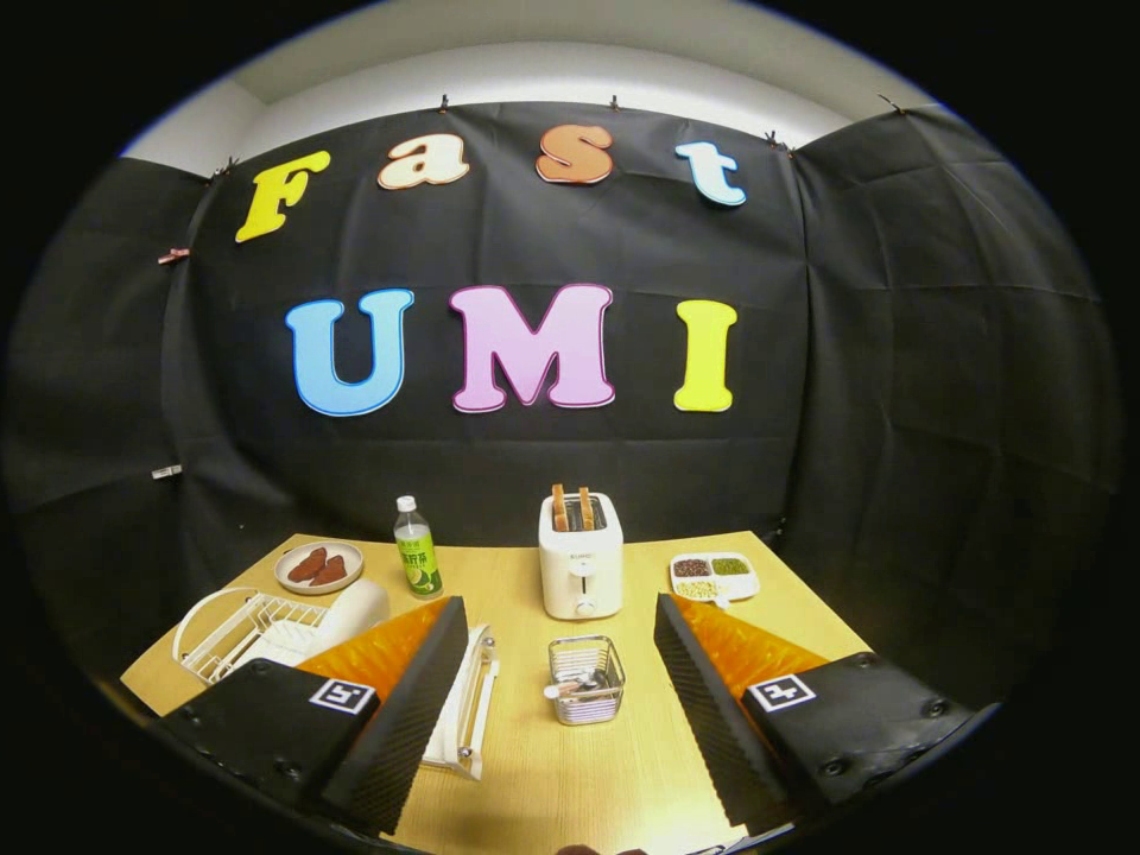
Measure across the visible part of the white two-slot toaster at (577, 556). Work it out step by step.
Real size ≈ 11.4 cm
Edges: (539, 558), (621, 554)
Apparent size = √((621 − 539)² + (558 − 554)²) = 82 px
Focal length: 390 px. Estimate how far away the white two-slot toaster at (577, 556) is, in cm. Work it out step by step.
Depth = focal length × real size / apparent size = 390 × 11.4 / 82 = 54.2 cm
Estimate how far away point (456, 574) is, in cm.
69.6
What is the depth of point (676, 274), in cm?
79.4
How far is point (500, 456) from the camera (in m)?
0.837
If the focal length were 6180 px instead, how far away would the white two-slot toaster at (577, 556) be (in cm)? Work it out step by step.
Depth = focal length × real size / apparent size = 6180 × 11.4 / 82 = 859.2 cm
